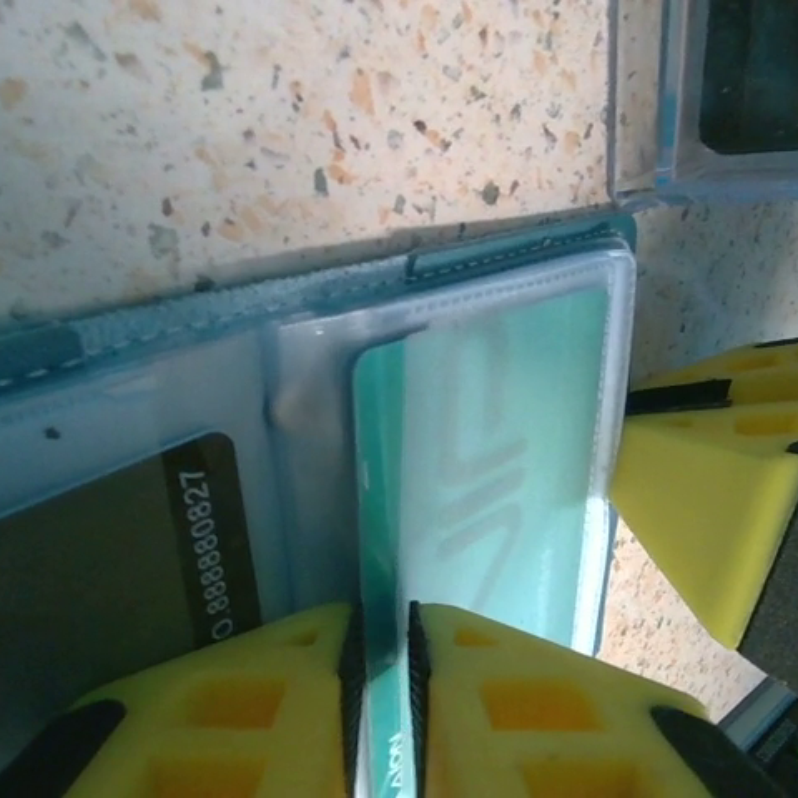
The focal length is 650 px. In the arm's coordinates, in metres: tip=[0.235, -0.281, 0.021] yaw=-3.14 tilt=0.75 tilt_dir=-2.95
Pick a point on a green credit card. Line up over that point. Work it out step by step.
Green credit card: at (494, 482)
Where the gripper would land: (386, 635)
Offset right in the picture ~ 0.022 m
Offset up in the picture ~ 0.017 m
Picture right, in the arm's axes = (cos(yaw), sin(yaw)) = (cos(-3.14), sin(-3.14)) = (-1.000, -0.002)
Picture up, in the arm's axes = (-sin(yaw), cos(yaw)) = (0.002, -1.000)
Move = offset right * picture right + offset up * picture up = 0.022 * (-1.000, -0.002) + 0.017 * (0.002, -1.000) = (-0.022, -0.017) m
Target = tip + move = (0.235, -0.281) + (-0.022, -0.017) = (0.213, -0.298) m
Distance to move = sqrt((-0.022)**2 + (-0.017)**2) = 0.028 m
Already lined up (within 0.02 m)? 0.028 >= 0.02, so no
